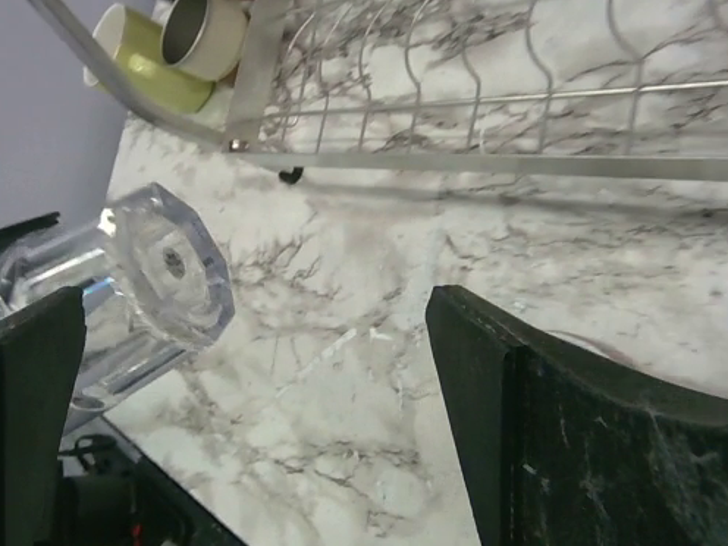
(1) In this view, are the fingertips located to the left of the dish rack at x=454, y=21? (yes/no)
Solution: Yes.
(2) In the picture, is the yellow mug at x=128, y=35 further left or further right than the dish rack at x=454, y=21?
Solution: Left.
